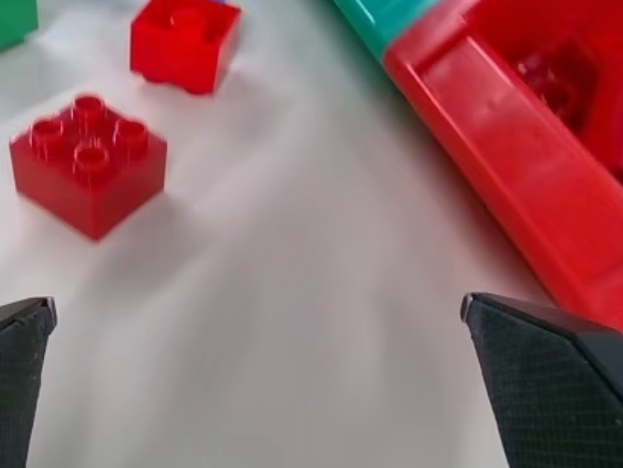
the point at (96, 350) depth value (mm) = 142
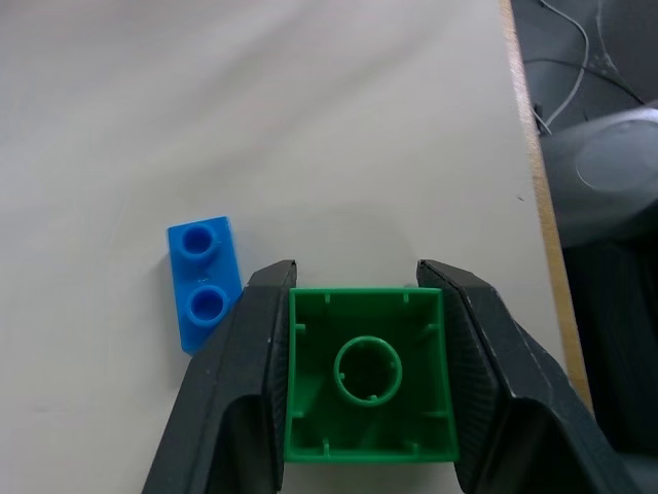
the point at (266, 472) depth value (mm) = 68
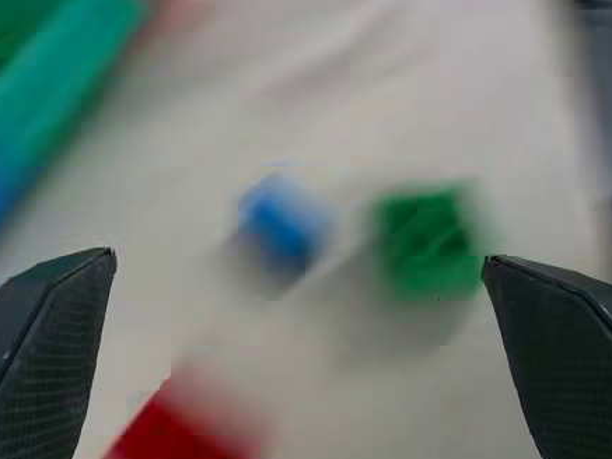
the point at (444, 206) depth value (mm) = 191
